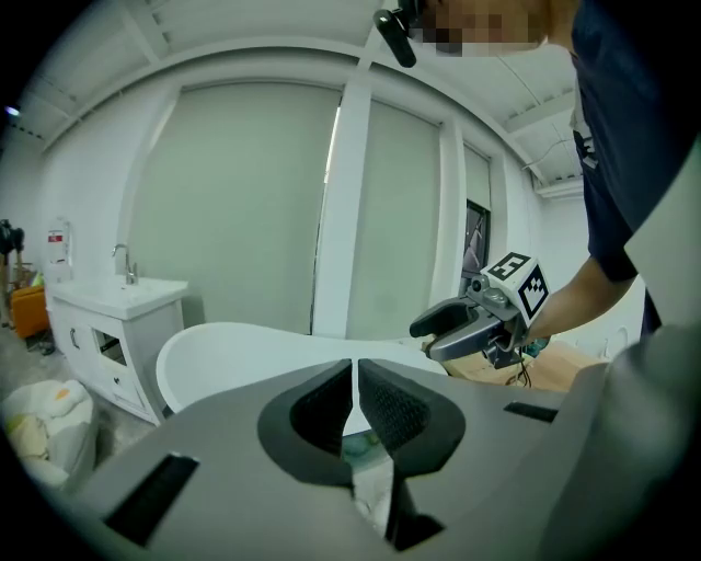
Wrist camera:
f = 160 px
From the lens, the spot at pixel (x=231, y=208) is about 87.2 centimeters away.
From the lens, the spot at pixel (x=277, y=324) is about 105.3 centimeters away.
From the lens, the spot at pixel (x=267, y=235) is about 96.8 centimeters away.
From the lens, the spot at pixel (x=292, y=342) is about 86.8 centimeters away.
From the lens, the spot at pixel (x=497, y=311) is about 16.7 centimeters away.
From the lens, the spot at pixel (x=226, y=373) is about 58.6 centimeters away.
